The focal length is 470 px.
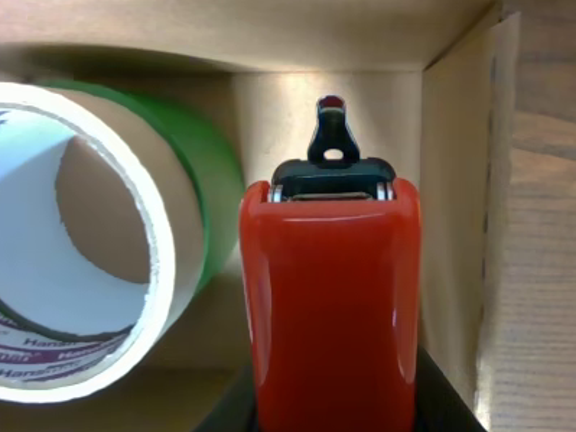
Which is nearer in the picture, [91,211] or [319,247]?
[319,247]

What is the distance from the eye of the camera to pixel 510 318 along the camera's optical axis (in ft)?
0.63

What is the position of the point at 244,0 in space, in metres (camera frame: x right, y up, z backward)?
(-0.009, 0.044, -0.097)

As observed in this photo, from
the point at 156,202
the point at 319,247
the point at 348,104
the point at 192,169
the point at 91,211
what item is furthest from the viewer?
the point at 91,211

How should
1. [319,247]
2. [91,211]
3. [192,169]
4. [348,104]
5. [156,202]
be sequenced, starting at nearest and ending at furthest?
[319,247], [156,202], [192,169], [348,104], [91,211]

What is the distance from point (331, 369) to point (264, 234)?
0.80 inches

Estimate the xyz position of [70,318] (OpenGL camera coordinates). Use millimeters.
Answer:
(-73, -35, -169)

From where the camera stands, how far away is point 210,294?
210 millimetres

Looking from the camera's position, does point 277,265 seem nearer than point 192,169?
Yes

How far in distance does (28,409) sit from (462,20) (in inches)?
8.00

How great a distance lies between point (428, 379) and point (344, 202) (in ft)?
0.11

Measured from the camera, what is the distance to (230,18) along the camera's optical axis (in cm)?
10.9

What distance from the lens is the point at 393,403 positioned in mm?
63

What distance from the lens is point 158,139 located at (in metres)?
0.14

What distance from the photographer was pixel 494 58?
0.286ft

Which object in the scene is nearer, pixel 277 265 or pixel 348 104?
pixel 277 265

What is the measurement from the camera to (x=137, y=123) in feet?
0.46

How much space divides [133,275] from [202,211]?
0.274ft

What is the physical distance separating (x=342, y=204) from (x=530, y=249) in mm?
158

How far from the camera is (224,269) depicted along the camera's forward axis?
0.677 ft

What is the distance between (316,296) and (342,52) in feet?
0.35

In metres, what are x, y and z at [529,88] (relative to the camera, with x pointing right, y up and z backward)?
(0.096, 0.050, -0.174)

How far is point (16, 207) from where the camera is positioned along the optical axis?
0.18m
